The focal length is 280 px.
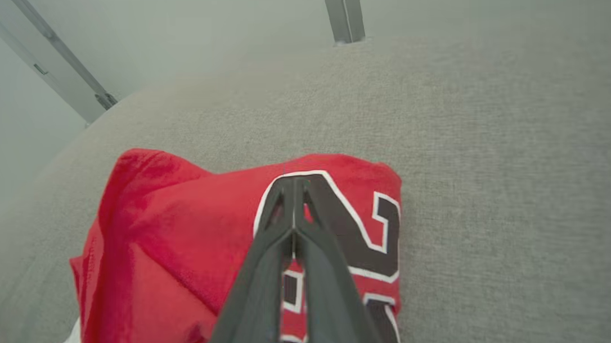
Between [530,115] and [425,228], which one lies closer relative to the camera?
[425,228]

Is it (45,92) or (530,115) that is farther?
(45,92)

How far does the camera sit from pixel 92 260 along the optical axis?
16.4 cm

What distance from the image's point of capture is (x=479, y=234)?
153mm

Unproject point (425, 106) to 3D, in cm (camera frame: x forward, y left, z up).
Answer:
(22.7, -9.5, 5.2)

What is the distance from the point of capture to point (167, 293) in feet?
0.472

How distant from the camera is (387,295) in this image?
12.7 centimetres

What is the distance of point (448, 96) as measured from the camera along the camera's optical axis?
0.228 m

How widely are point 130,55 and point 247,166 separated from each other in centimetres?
93.8

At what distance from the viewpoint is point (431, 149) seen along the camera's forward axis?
0.647 ft

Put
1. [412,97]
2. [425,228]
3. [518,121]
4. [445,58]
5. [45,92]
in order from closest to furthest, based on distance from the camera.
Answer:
1. [425,228]
2. [518,121]
3. [412,97]
4. [445,58]
5. [45,92]

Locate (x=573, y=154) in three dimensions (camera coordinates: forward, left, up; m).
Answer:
(0.166, -0.155, 0.010)

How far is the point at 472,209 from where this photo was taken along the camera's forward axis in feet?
0.533

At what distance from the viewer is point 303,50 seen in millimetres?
713

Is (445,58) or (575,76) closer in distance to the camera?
(575,76)

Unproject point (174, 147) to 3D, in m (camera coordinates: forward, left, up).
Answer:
(0.309, 0.151, 0.028)

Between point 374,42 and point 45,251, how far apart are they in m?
0.449

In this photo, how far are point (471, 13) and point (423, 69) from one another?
1.364ft

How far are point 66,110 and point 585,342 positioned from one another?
113.7 cm

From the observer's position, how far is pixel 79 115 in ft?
2.735

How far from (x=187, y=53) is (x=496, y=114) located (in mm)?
861

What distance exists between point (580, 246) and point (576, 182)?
3.9 cm

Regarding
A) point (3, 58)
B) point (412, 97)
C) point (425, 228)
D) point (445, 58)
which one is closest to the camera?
point (425, 228)
